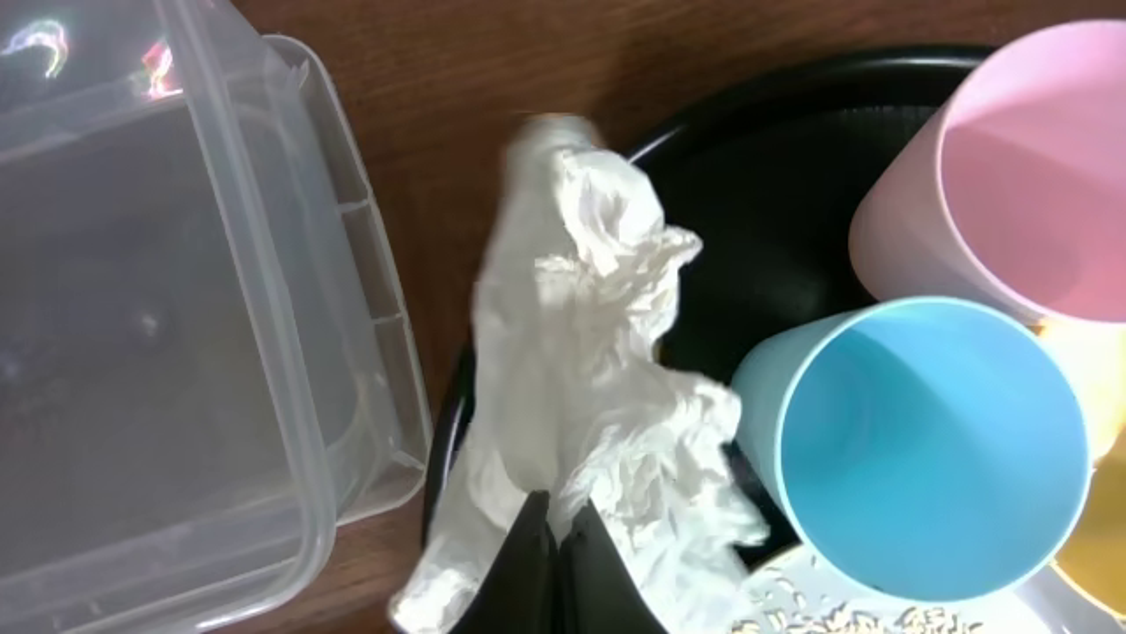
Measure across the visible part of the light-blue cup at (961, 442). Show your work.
Actual size: about 7.9 cm
Opposite edges: (769, 490), (1079, 413)
Apparent size = sqrt((1079 - 769)^2 + (490 - 413)^2) = 319 px
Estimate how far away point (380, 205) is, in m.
0.234
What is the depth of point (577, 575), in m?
0.066
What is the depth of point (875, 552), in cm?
15.9
